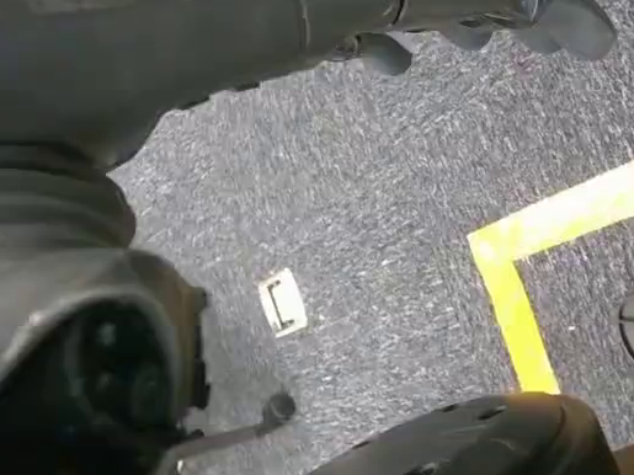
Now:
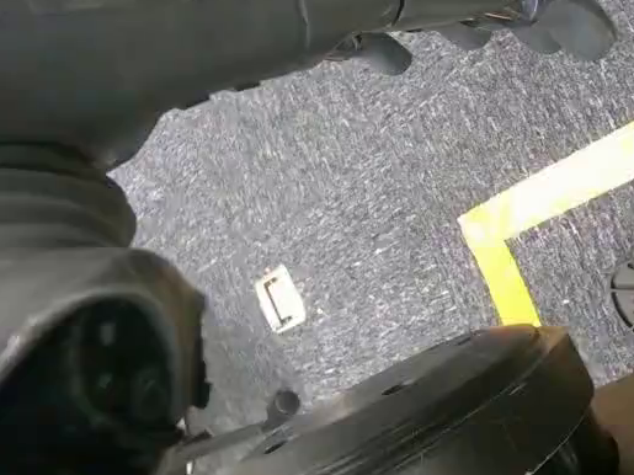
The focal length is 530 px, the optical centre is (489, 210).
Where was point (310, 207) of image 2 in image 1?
[319, 212]
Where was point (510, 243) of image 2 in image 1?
[518, 264]
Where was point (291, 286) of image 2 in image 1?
[294, 290]
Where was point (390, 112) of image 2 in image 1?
[406, 124]
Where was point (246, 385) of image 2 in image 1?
[243, 386]
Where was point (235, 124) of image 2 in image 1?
[250, 125]
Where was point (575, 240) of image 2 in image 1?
[585, 267]
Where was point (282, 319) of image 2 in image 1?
[283, 322]
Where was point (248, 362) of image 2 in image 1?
[246, 362]
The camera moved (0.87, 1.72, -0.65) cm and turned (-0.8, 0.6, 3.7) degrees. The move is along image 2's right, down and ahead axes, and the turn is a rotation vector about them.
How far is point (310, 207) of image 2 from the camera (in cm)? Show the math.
Match in image 1: (319, 212)
Lens distortion: small
With the camera's turn undone = (319, 212) rotated by (0.8, -0.6, -3.7) degrees = (313, 216)
Shift in y = 216 − 207 = 9 px, too small to triangulate
Depth ≈ 98.3 cm
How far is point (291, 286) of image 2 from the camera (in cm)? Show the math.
Match in image 1: (294, 290)
Lens distortion: small
With the camera's turn undone = (294, 290) rotated by (0.8, -0.6, -3.7) degrees = (293, 295)
Shift in y = 295 − 286 = 9 px, too small to triangulate
Depth ≈ 101.9 cm
